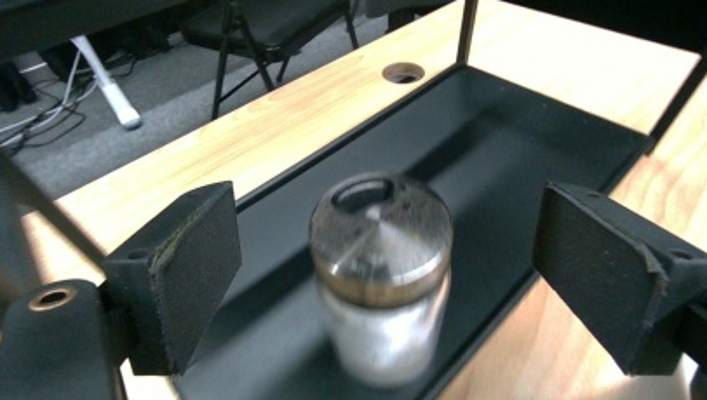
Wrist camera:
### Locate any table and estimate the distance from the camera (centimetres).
403,72, 46.6 cm

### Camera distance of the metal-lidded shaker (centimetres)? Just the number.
13.5

